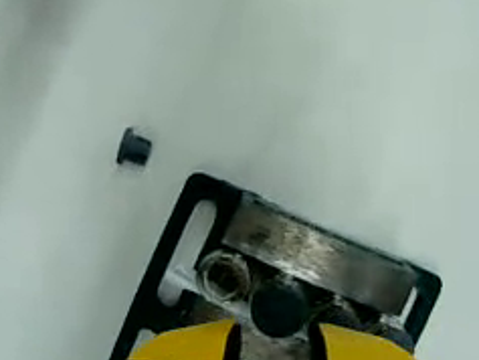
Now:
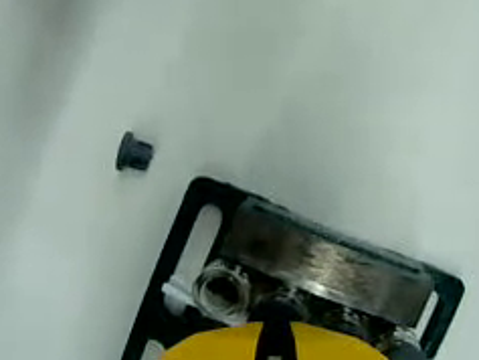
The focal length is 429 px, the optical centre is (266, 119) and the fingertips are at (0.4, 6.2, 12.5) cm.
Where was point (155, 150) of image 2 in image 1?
[154, 146]
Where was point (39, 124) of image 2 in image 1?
[33, 115]
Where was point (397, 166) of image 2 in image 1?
[380, 166]
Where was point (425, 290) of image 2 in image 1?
[408, 282]
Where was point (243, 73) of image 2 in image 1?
[235, 71]
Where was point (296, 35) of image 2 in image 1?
[286, 35]
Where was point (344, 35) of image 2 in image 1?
[331, 36]
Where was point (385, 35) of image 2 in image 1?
[370, 38]
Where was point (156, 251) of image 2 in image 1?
[152, 243]
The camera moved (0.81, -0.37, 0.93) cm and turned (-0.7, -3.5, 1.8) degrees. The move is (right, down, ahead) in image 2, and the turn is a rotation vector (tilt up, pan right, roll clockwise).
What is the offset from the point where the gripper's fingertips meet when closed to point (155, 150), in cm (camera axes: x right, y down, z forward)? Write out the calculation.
Match in image 1: (154, 146)
Lens distortion: too large to triangulate
Estimated depth ≈ 20.5 cm
Right of the camera = (x - centre x) · depth / focal length = (155 - 266) · 20.5 / 429 = -5.3 cm
Down from the camera = (y - centre y) · depth / focal length = (150 - 119) · 20.5 / 429 = 1.5 cm
Offset = (right, down, depth) - fingertips = (-5.3, 1.5, 20.5) - (0.4, 6.2, 12.5) = (-5.7, -4.7, 8.0) cm
Between the fingers? no
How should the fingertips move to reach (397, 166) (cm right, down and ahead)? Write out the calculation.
Match in image 1: (380, 166)
Lens distortion: too large to triangulate
Estimated depth ≈ 19.5 cm
Right of the camera ≈ 6.2 cm
Down from the camera ≈ 2.2 cm
Offset = (right, down, depth) - fingertips = (6.2, 2.2, 19.5) - (0.4, 6.2, 12.5) = (5.8, -4.0, 7.0) cm
Between the fingers? no
